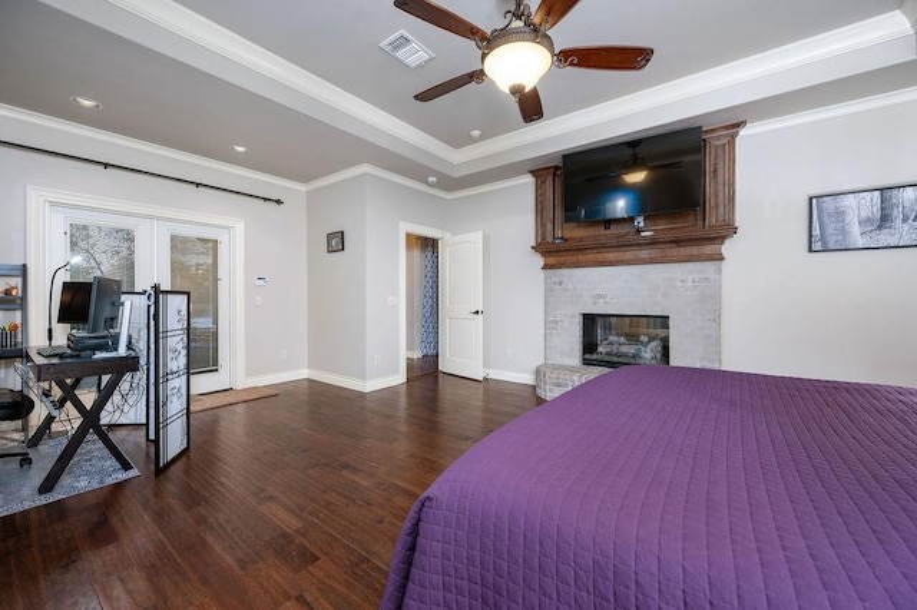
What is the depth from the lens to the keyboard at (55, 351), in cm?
257.8
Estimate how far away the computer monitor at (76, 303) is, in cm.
308.2
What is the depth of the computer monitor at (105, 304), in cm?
260.7
